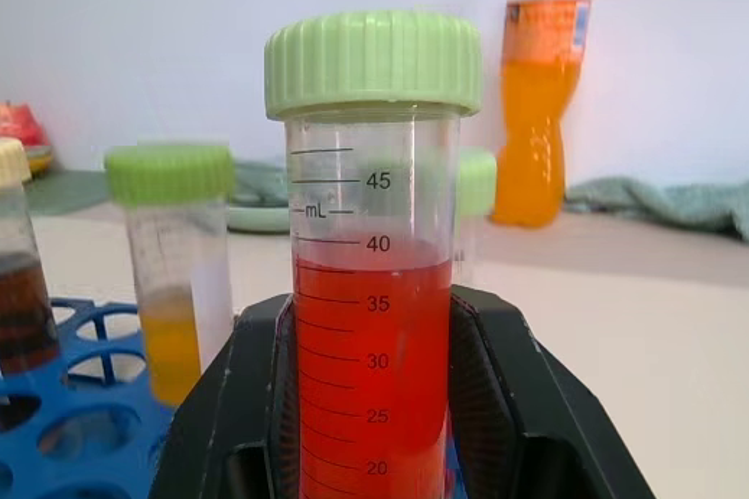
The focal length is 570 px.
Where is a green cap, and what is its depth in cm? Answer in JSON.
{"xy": [400, 58], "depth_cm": 7.5}
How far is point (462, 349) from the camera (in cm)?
9.0
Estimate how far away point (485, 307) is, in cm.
9.0
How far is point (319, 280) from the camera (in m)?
0.090
